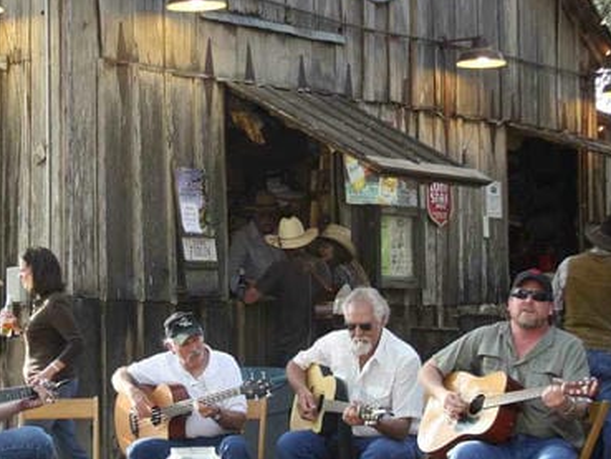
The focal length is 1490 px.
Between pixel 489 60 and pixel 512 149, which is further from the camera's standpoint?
pixel 512 149

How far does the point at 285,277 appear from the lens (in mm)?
11415

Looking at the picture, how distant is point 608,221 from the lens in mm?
10128

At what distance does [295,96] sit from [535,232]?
4.80 meters

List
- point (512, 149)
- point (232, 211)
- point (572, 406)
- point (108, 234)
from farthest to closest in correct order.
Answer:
point (512, 149) → point (232, 211) → point (108, 234) → point (572, 406)

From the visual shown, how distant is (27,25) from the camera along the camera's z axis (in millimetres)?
10363

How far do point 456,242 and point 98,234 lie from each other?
14.2ft

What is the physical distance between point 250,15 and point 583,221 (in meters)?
5.28

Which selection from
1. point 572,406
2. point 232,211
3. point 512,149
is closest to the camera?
point 572,406

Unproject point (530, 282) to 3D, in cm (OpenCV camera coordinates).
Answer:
(116, 27, 770)

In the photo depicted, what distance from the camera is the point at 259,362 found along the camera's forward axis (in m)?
11.6

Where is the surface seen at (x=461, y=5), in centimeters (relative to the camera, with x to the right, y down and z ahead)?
(146, -210, 1406)

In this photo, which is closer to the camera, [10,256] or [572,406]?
[572,406]

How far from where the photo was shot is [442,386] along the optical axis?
7.77 meters

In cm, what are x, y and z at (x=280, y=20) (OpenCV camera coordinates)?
(-20, -168, 1202)

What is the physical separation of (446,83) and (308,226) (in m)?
2.11

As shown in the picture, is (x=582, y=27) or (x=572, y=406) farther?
(x=582, y=27)

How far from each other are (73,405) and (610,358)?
3.60 meters

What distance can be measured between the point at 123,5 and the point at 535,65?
18.5 ft

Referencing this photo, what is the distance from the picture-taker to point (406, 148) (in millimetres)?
11574

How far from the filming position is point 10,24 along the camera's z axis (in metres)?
10.5

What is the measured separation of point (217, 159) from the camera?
36.7ft

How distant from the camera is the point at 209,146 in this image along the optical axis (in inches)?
438
